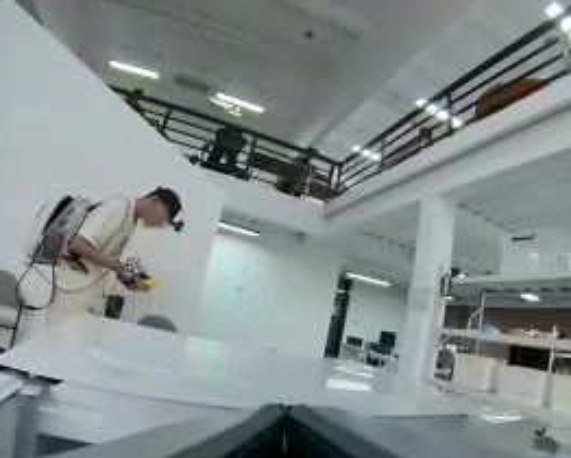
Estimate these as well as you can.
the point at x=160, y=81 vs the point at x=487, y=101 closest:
point at x=487, y=101
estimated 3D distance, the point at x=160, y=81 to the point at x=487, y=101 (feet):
20
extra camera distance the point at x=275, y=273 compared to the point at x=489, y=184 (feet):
10
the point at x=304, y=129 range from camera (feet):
21
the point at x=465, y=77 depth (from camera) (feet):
10
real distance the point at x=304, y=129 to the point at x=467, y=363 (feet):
17
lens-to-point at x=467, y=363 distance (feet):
7
